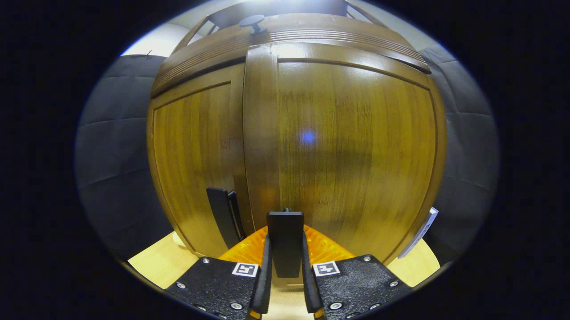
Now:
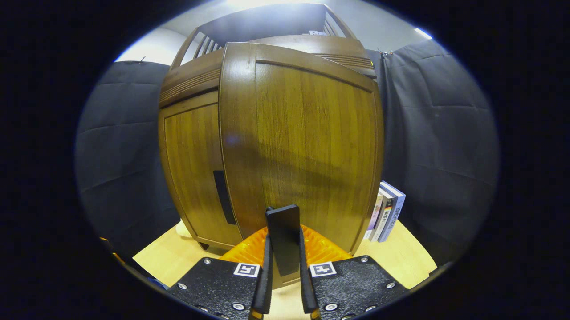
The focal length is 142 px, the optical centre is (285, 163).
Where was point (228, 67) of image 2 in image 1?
moved
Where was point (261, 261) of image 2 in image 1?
on the gripper
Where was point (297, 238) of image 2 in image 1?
on the gripper
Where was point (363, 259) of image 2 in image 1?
on the gripper
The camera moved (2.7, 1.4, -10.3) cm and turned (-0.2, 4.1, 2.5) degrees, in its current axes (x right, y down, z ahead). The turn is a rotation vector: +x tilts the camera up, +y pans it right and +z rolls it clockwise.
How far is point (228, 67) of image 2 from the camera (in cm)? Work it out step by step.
Match in image 1: it moved, so can't triangulate
Estimated depth ≈ 10.2 cm
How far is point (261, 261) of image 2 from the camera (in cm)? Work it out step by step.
Match in image 1: it moves with the camera, so can't triangulate
Estimated depth ≈ 7.3 cm
